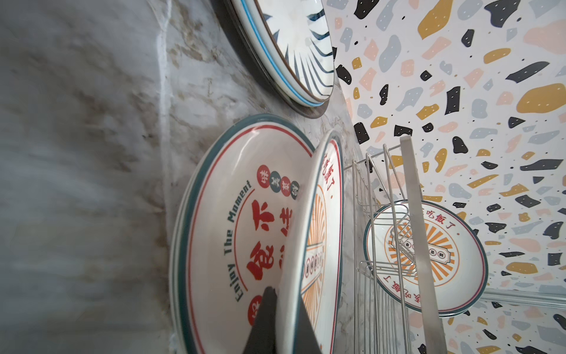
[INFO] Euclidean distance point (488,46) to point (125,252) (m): 0.596
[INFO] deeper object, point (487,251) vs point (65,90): point (487,251)
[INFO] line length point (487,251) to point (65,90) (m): 0.938
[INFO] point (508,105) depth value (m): 0.402
